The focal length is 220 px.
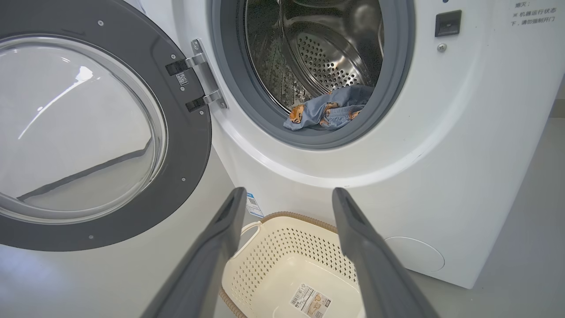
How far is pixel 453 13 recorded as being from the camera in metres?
0.19

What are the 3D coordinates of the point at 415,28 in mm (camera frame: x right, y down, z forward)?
(135, -132, 212)

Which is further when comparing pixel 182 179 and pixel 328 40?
pixel 328 40

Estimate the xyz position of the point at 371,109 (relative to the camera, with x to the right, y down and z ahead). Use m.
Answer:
(0.119, -0.066, 0.285)

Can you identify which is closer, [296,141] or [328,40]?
[296,141]

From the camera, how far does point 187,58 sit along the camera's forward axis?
37.9 centimetres

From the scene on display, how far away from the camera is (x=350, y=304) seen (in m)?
0.41

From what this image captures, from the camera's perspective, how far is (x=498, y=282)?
0.36 metres

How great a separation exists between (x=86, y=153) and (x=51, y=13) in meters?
0.20

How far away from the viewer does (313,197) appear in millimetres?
441

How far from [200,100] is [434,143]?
38.9cm

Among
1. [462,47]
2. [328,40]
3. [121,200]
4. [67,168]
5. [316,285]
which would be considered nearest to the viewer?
[462,47]

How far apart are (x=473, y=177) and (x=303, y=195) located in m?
0.28

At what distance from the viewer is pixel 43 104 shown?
0.28 meters

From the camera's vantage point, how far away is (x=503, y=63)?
177 mm

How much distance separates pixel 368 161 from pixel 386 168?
2.8 cm

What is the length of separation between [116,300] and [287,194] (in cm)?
55.4

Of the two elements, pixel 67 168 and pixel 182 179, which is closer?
pixel 67 168

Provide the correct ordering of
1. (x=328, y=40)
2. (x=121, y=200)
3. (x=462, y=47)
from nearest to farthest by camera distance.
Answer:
(x=462, y=47) < (x=121, y=200) < (x=328, y=40)

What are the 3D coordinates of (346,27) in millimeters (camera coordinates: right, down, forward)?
(155, -317, 510)

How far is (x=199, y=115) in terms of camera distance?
42.1 centimetres

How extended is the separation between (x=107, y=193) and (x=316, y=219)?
405 mm

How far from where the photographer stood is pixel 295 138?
39.9 centimetres
